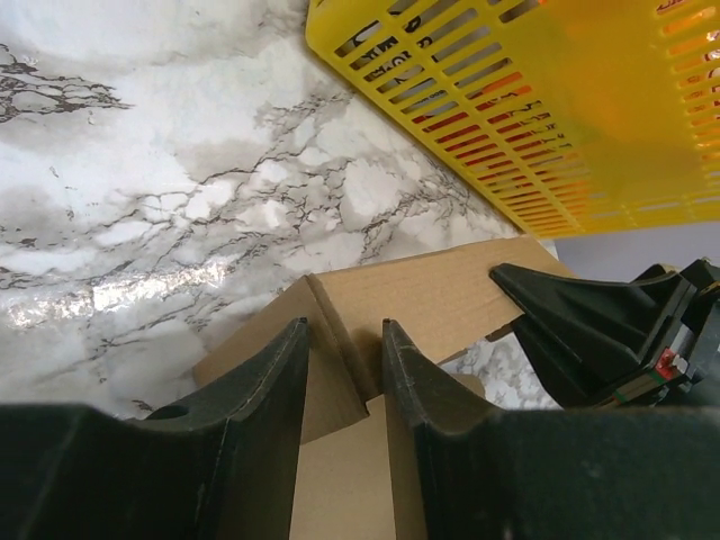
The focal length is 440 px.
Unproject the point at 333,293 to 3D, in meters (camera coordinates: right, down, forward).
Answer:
(-0.010, 0.006, 0.150)

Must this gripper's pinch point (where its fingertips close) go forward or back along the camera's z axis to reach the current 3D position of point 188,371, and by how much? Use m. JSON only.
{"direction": "forward", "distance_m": 0.052}

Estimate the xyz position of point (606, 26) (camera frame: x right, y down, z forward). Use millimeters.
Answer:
(136, -139, 243)

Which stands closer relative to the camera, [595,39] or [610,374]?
[610,374]

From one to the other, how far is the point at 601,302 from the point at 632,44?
0.150 m

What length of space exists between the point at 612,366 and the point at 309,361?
151 mm

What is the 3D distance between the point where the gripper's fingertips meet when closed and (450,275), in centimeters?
8.0

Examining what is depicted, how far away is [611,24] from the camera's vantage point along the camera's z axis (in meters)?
0.242

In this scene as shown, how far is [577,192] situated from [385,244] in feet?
0.707

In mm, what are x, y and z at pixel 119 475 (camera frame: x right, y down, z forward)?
(-22, 18, 40)

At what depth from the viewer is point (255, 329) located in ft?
0.560

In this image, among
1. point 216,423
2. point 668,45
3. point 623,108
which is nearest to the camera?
point 216,423

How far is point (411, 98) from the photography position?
1.062 feet

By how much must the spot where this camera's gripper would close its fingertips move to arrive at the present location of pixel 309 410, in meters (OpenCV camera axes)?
(-0.012, 0.028, 0.005)

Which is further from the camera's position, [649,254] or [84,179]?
[649,254]

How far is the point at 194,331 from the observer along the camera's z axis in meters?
0.206

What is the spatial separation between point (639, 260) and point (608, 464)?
672 mm

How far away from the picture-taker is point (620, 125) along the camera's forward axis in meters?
0.318

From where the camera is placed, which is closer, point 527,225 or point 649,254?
point 527,225

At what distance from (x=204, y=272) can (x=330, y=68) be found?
0.189 m

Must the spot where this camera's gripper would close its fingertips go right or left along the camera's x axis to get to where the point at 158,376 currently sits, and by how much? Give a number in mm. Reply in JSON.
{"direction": "left", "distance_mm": 83}

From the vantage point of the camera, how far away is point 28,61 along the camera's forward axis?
0.176m

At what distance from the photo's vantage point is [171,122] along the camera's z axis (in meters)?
0.217

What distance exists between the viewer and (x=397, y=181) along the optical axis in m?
0.356

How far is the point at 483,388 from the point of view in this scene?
38.8 cm

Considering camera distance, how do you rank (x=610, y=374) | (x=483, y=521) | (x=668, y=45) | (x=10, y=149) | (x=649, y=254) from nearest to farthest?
(x=483, y=521)
(x=10, y=149)
(x=610, y=374)
(x=668, y=45)
(x=649, y=254)

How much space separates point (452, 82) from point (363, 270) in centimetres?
19.7
